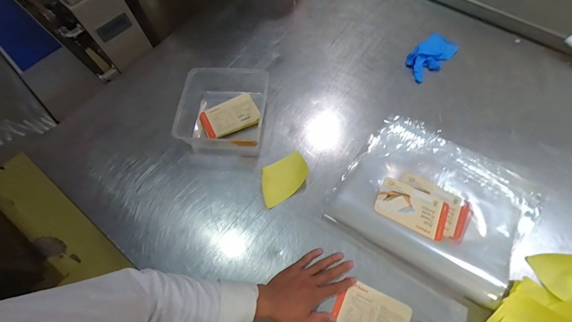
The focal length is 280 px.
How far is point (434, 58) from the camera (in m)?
0.727
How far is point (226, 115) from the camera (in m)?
0.682
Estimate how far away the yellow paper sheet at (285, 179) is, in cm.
60.8
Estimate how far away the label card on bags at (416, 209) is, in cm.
55.0
